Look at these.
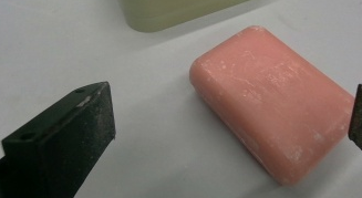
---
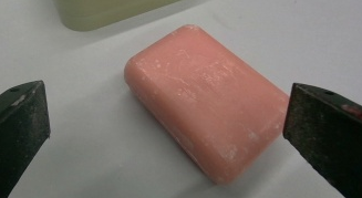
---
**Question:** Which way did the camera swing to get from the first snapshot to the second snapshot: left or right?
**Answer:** Right

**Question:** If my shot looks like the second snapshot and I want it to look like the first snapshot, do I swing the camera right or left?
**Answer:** Left

